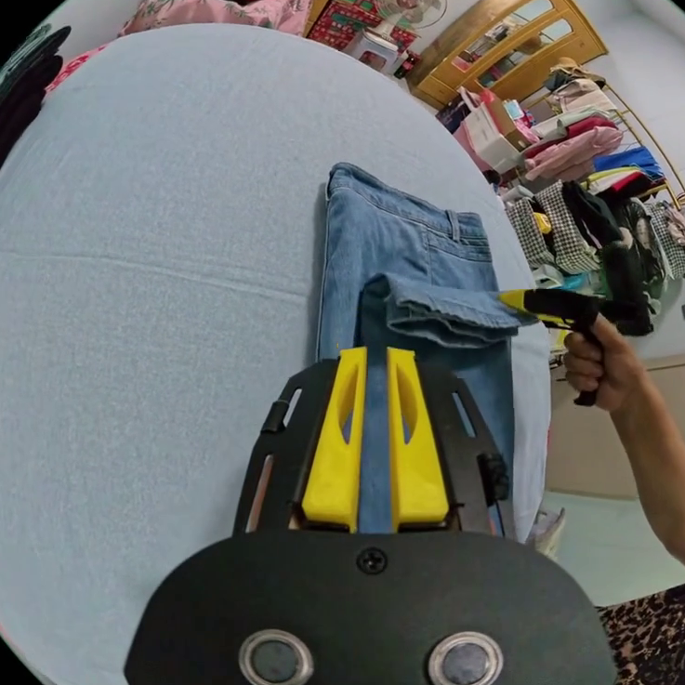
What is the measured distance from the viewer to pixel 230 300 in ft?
0.679

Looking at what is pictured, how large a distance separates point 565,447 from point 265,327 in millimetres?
2209

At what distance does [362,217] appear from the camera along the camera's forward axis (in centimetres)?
24.6

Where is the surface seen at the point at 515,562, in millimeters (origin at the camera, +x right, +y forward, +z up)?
(37, 36, -48)

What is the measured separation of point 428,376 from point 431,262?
226 millimetres

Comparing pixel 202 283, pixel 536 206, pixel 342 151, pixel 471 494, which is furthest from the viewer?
pixel 536 206

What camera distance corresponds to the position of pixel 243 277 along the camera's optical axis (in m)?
0.214

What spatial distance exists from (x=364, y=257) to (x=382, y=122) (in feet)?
0.944

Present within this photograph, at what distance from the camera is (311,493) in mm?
65

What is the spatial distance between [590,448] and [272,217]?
86.97 inches

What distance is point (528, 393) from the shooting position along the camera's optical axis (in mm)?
371

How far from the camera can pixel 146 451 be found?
15.8 cm

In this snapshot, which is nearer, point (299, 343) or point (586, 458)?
point (299, 343)

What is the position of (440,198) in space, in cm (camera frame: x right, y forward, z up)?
(14.2, 34.7, 22.1)

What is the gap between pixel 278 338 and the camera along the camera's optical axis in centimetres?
21.9

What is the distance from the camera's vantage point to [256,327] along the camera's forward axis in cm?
21.2

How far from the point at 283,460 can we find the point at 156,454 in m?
0.160

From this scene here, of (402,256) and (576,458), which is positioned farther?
(576,458)

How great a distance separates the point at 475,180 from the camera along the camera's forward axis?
1.391 ft

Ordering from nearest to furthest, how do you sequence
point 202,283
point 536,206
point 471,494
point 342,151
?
point 471,494, point 202,283, point 342,151, point 536,206

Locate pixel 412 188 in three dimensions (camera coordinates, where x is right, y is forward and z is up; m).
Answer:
(0.091, 0.322, 0.216)

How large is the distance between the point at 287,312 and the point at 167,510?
193 millimetres

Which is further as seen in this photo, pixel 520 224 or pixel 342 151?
pixel 520 224
